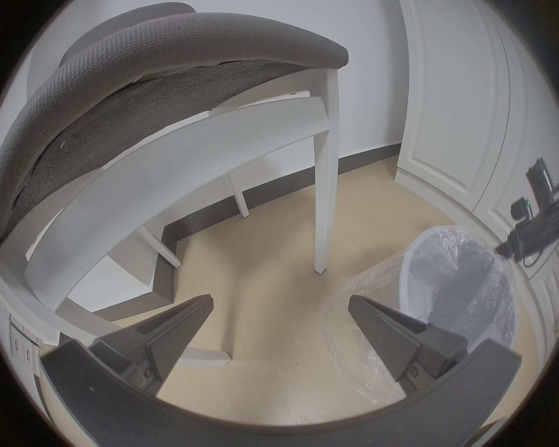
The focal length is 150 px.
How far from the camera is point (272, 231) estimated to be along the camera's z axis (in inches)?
21.08

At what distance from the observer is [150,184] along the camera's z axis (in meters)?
0.07

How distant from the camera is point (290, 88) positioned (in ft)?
0.48

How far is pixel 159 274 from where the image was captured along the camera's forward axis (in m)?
0.37

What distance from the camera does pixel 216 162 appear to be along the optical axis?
90mm

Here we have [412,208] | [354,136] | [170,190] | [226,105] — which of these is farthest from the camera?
[354,136]

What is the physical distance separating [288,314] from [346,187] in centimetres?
58.4

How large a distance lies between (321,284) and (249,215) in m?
0.39

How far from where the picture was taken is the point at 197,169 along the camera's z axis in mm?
83

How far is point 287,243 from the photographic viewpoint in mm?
487

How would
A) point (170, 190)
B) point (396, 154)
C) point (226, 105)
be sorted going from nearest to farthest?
point (170, 190), point (226, 105), point (396, 154)

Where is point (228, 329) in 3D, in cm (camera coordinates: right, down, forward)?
(-12.6, 26.6, 31.8)

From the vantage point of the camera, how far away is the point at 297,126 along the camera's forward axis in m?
0.12

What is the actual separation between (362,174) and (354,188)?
16.0 cm

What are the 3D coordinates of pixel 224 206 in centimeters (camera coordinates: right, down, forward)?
(-22.0, -7.1, 57.6)

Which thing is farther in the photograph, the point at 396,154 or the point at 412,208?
the point at 396,154

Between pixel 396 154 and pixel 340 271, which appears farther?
pixel 396 154

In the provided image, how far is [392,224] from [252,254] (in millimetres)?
503

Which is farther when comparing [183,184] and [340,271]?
[340,271]

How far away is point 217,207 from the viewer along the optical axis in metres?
0.57

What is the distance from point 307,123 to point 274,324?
0.39m

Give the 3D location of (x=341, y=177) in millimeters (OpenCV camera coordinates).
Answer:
(323, -236, 721)

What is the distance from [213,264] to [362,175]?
31.52 inches
